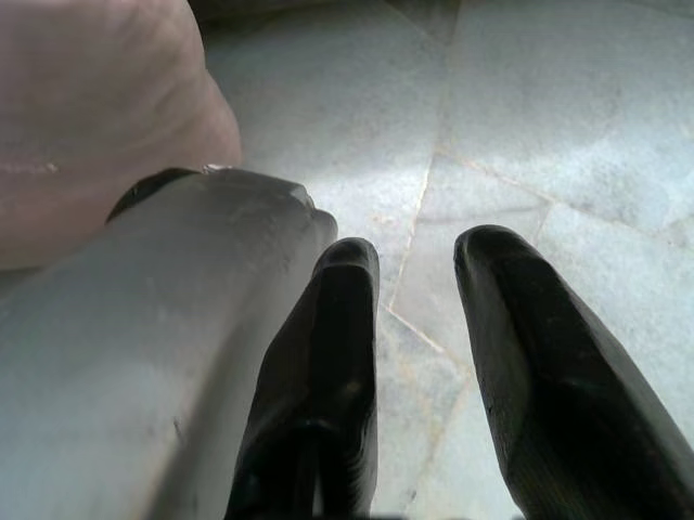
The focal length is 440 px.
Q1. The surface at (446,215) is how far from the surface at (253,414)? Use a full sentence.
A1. The actual distance between the surface at (253,414) and the surface at (446,215) is close to 0.440 m.

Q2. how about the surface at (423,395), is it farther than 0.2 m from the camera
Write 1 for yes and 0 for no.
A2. 1

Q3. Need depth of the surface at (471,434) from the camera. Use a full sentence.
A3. Seen from the camera, the surface at (471,434) lies at a depth of 0.443 m.

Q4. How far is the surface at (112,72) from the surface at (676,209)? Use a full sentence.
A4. The surface at (112,72) and the surface at (676,209) are 0.572 m apart.

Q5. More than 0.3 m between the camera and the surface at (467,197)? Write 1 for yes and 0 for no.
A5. 1

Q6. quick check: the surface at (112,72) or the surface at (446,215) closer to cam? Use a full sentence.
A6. Looking at the surface at (112,72) and the surface at (446,215), what sits nearer the lens is the surface at (112,72).

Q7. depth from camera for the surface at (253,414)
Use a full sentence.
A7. From the lens, the surface at (253,414) is about 0.064 m away.

